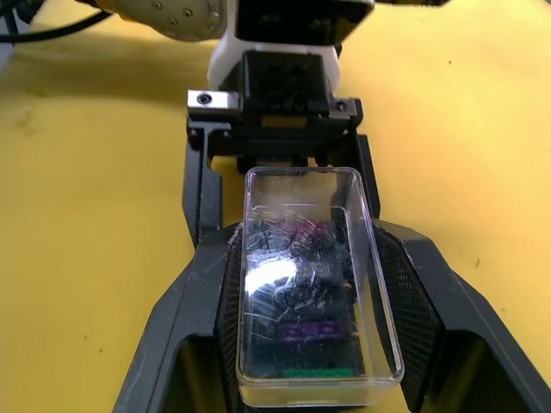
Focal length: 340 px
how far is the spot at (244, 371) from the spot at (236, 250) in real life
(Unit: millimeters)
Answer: About 30 mm apart.
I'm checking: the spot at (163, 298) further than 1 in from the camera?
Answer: Yes.
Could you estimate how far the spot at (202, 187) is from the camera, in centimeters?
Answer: It's 12.5 cm away.
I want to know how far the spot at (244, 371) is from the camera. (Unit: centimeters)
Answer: The camera is 7.4 cm from the spot at (244, 371).
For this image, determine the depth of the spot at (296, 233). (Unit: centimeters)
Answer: 9.9 cm or so.
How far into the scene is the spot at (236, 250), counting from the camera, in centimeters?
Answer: The camera is 9.1 cm from the spot at (236, 250).
